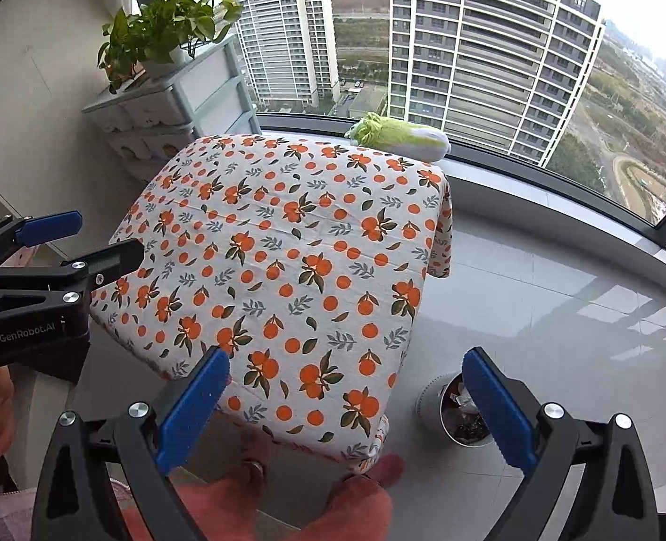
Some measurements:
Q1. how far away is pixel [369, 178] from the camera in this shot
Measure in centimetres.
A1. That's 50.2 cm.

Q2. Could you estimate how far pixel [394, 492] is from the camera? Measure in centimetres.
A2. I'd say 74.2 cm.

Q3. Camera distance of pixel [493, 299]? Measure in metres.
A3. Roughly 1.021 m from the viewpoint.

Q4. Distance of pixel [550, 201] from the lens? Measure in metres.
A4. Roughly 0.993 m.

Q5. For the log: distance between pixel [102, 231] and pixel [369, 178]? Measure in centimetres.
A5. Just about 139.5 cm.

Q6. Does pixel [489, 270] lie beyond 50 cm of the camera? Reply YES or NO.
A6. YES.

